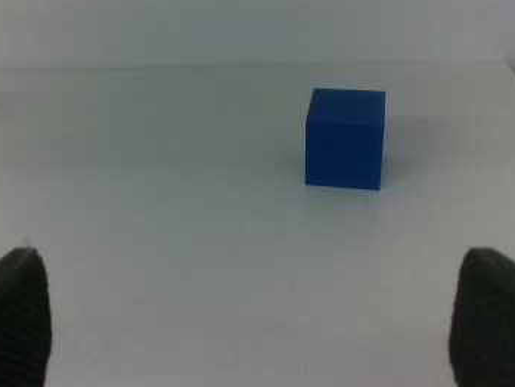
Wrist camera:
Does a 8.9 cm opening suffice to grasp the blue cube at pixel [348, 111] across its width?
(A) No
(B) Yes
B
